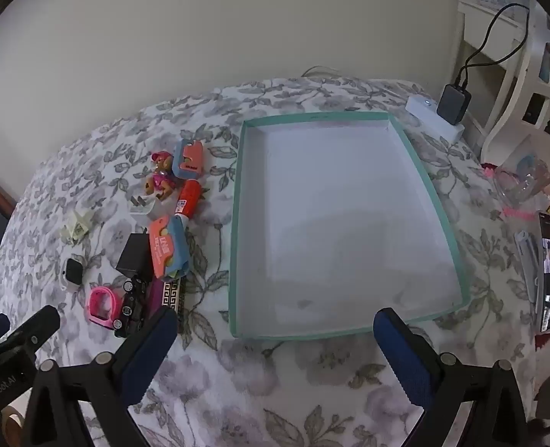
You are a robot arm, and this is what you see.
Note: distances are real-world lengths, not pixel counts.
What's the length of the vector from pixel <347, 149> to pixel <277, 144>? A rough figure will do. 4 in.
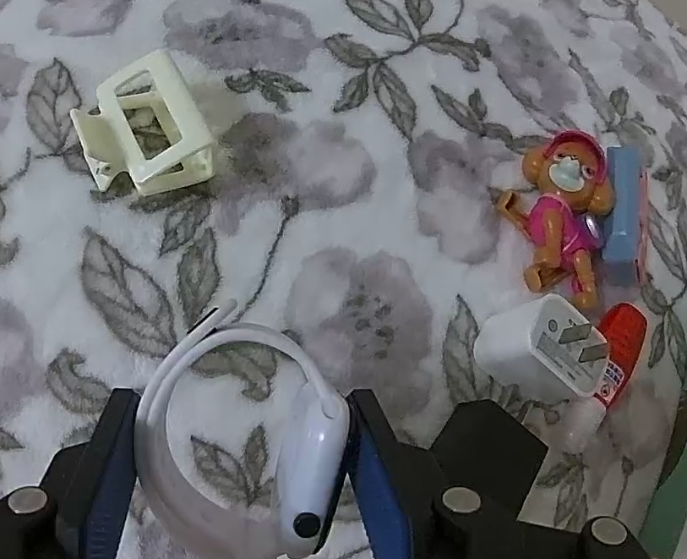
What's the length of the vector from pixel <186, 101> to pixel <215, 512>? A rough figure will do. 6 in.
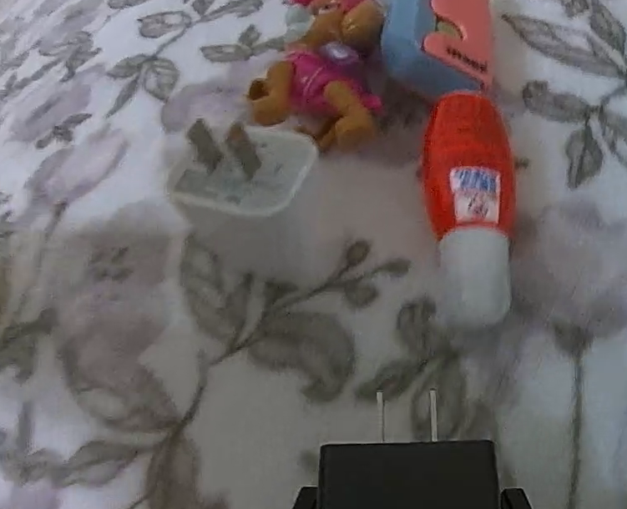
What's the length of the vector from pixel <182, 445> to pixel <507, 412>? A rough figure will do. 4 in.
